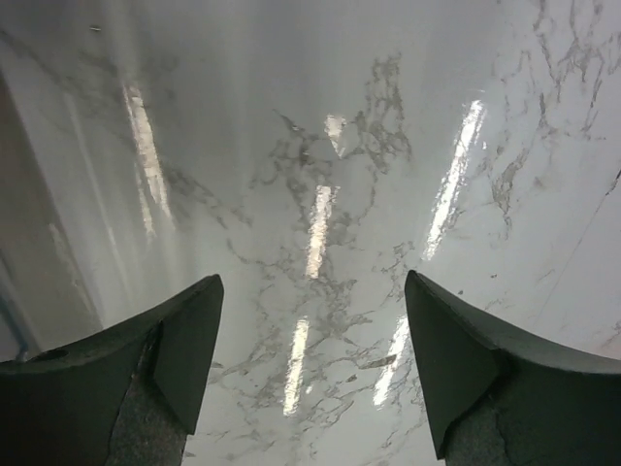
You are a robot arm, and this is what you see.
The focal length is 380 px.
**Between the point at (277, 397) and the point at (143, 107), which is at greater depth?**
The point at (277, 397)

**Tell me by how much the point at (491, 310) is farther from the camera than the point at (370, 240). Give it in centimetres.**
Approximately 5.0 centimeters

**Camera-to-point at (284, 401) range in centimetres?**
Approximately 25.3 centimeters

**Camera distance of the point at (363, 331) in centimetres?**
Approximately 23.4 centimeters

